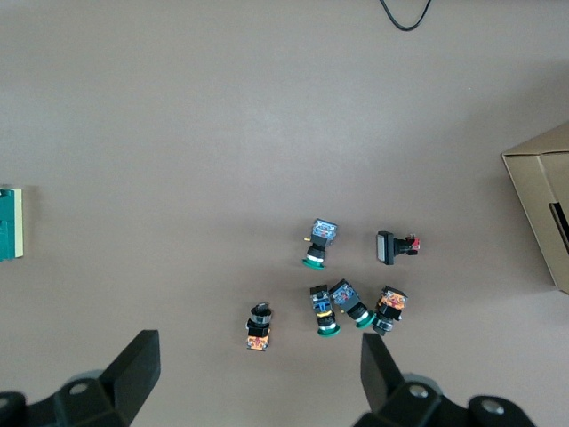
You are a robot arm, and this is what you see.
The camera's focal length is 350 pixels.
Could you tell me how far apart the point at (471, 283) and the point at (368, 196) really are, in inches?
About 8.9 in, straight-line.

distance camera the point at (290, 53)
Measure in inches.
That's 21.2 in.

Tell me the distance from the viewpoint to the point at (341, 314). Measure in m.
The depth is 0.585 m.

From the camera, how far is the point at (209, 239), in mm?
Around 586 mm.

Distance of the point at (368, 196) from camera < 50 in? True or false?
True

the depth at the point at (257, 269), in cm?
Approximately 58.7 cm.

